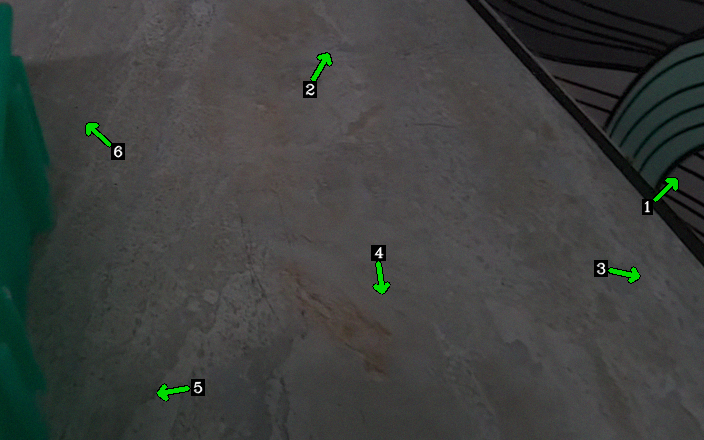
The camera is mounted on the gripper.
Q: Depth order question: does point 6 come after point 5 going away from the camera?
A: yes
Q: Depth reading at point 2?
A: around 0.334 metres
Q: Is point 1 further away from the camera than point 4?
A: yes
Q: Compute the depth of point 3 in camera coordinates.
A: around 0.270 metres
